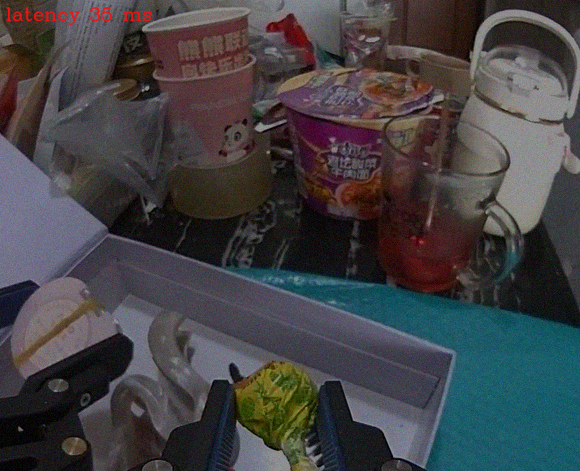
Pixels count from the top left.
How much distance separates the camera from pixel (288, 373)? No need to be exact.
around 112 mm
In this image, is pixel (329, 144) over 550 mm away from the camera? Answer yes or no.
no
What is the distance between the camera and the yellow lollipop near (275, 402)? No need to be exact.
around 104 mm
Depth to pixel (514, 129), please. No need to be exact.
around 267 mm
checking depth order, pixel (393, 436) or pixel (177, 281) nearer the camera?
pixel (393, 436)
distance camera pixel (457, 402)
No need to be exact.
around 203 mm
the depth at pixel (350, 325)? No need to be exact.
around 190 mm
